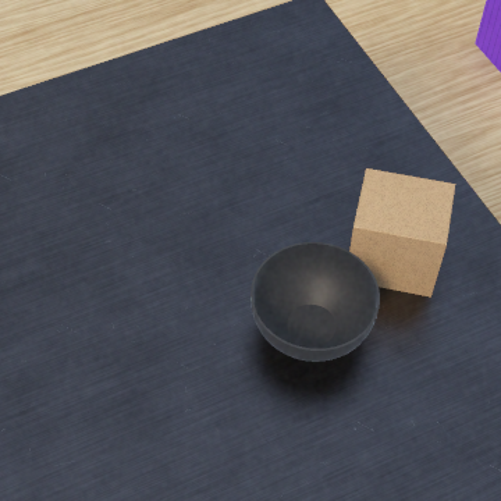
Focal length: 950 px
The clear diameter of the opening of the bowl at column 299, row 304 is 10 cm.
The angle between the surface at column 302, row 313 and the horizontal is 1°.
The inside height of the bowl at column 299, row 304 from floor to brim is 5 cm.
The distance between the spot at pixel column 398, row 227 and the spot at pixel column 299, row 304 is 11 cm.
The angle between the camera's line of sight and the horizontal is 55°.
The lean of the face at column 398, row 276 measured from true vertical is 0°.
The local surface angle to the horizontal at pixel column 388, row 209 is 0°.
